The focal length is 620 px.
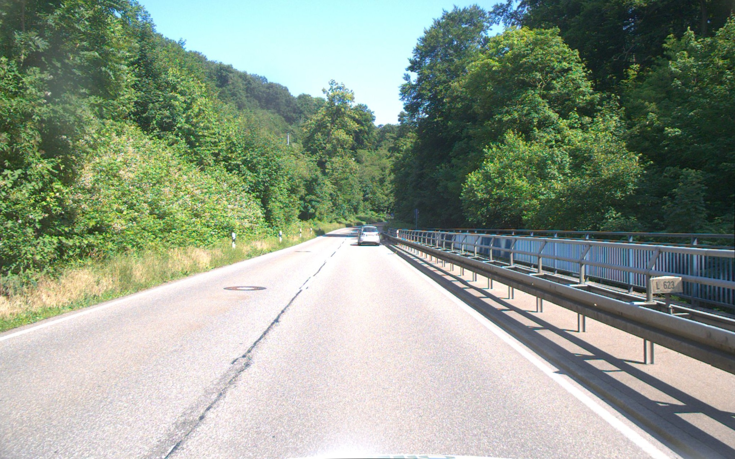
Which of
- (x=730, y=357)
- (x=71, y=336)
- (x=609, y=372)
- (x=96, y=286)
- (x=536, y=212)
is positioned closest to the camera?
(x=730, y=357)

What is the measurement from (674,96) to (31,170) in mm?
36533

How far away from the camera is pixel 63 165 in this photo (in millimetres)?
12415

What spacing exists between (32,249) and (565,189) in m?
24.9

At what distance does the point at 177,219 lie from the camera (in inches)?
922

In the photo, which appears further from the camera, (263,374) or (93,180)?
(93,180)

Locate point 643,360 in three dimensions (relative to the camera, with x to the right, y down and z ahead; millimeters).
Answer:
(2974, 1422, 6819)

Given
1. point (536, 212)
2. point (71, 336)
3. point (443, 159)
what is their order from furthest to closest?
point (443, 159)
point (536, 212)
point (71, 336)

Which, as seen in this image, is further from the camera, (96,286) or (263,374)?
(96,286)

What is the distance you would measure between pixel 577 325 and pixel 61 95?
33.4ft

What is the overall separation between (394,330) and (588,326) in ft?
9.31

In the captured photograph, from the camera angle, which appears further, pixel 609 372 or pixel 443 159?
pixel 443 159

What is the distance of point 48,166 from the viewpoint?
11.8 metres

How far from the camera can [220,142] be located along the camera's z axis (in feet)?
141

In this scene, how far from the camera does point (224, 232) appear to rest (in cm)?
2921

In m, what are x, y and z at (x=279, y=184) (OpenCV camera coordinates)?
(-7.64, -3.18, 50.28)

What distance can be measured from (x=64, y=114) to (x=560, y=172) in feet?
83.0

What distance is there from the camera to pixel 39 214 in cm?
1203

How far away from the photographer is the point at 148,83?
35995 mm

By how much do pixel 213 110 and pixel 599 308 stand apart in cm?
3974

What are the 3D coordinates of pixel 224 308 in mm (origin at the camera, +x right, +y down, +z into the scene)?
(-2799, 1481, 11583)

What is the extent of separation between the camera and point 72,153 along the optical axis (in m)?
12.3

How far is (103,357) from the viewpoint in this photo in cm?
732
